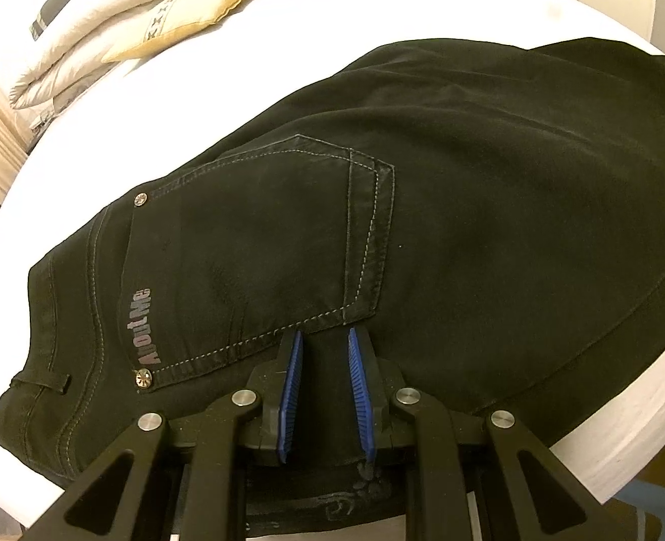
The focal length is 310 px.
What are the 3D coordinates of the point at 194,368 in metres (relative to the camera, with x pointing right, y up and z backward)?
(-0.057, -0.041, -0.117)

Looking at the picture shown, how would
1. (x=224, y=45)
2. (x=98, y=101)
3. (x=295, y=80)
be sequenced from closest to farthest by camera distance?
1. (x=295, y=80)
2. (x=224, y=45)
3. (x=98, y=101)

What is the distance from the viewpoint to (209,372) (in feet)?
0.381

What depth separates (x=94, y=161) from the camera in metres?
0.476

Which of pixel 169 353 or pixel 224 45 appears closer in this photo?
pixel 169 353

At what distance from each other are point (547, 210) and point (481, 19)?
53.7 cm

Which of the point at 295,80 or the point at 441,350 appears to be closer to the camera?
the point at 441,350

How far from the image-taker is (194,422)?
2.80 inches

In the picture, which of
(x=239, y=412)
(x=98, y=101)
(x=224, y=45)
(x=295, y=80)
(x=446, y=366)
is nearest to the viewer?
(x=239, y=412)

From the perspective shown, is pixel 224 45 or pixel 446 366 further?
pixel 224 45

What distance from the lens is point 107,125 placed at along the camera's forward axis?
1.820 ft

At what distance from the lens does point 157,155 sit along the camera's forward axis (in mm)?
390

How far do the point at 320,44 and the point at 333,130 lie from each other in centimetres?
41.1

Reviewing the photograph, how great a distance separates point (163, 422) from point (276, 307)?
66 mm

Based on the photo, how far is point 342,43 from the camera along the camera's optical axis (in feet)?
1.370

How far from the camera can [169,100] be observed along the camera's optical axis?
0.485 m

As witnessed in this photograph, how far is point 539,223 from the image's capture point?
124 mm

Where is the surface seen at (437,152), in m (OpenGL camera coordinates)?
(0.054, 0.060, -0.146)

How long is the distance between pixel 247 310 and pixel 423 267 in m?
0.073

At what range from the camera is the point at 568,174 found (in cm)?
12.2

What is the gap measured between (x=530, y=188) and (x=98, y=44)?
4.941ft

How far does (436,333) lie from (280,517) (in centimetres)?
9.2

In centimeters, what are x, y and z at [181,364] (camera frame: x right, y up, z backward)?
(-6.3, -4.0, -11.7)
